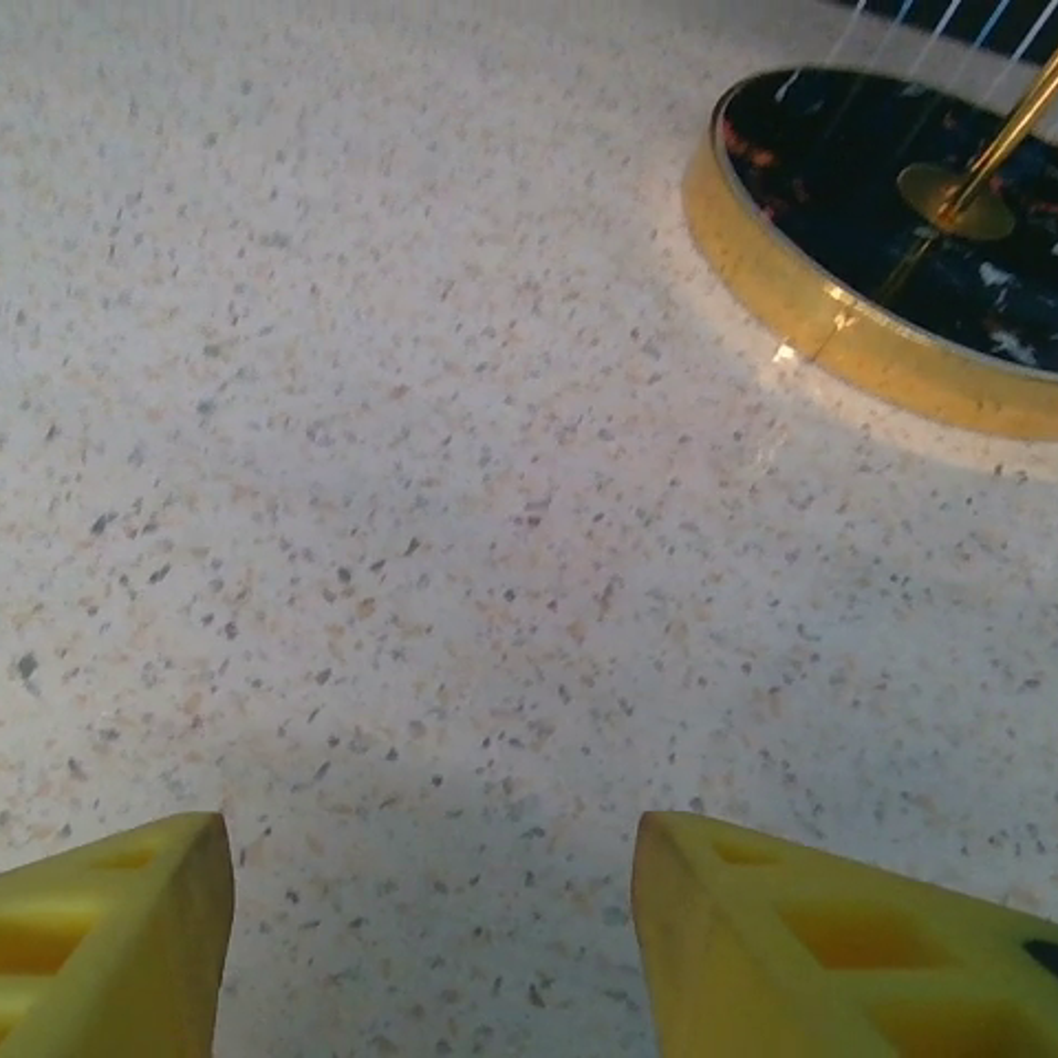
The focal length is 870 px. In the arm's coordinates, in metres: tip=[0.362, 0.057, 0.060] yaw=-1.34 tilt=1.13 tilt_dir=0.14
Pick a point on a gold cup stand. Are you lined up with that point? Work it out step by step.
Gold cup stand: pixel (924, 243)
Where the gripper would land, going straight down: (373, 956)
Error right in the image ≈ 0.147 m
Error up in the image ≈ 0.183 m
Image right, in the arm's axes = (cos(yaw), sin(yaw)) = (cos(-1.34), sin(-1.34)) = (0.229, -0.973)
Image up, in the arm's axes = (-sin(yaw), cos(yaw)) = (0.973, 0.229)
Move = error right · image right + error up · image up = 0.147 · (0.229, -0.973) + 0.183 · (0.973, 0.229) = (0.212, -0.101) m
Target = tip + move = (0.362, 0.057) + (0.212, -0.101) = (0.574, -0.044) m
Distance to move = √(0.212² + (-0.101)²) = 0.235 m
Lined up (within 0.02 m)? 0.235 ≥ 0.02, so no
